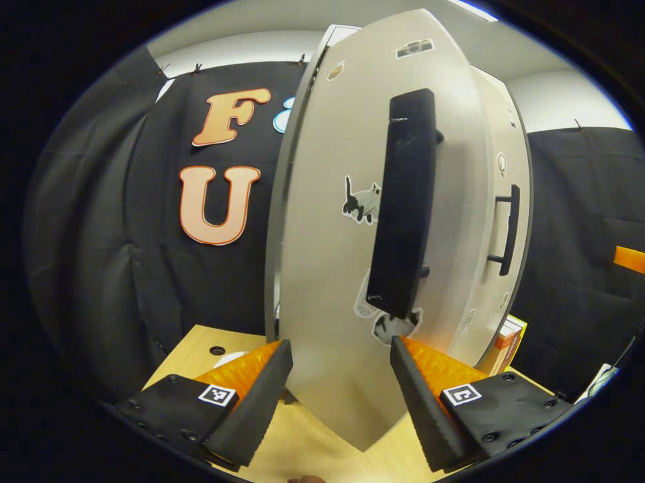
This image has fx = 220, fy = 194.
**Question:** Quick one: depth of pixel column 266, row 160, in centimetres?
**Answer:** 66.0 cm.

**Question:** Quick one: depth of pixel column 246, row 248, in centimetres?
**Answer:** 70.4 cm.

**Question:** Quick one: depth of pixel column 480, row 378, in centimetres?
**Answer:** 6.2 cm.

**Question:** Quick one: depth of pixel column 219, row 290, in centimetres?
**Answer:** 72.5 cm.

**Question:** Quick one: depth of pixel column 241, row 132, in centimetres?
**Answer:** 63.5 cm.

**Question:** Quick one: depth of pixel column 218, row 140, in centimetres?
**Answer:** 62.9 cm.

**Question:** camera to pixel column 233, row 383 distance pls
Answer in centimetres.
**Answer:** 7.5 cm.

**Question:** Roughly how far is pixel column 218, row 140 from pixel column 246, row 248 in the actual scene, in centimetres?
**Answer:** 45.9 cm.

